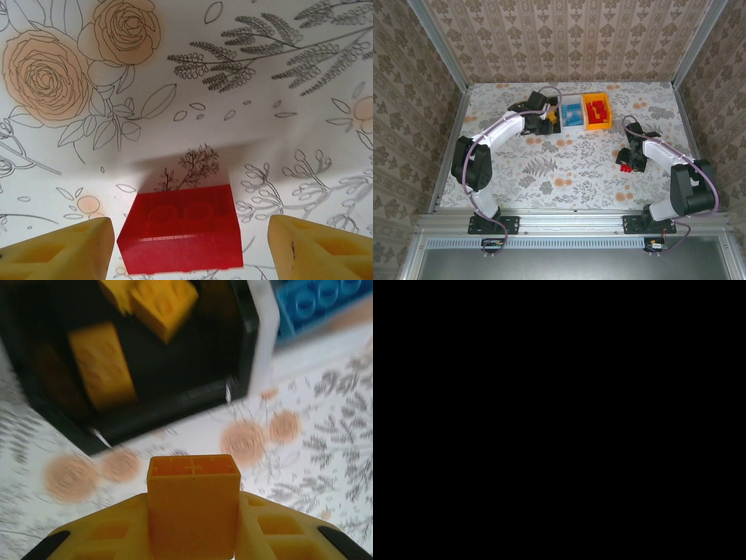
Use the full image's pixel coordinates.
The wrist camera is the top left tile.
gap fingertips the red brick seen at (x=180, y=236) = 0.008 m
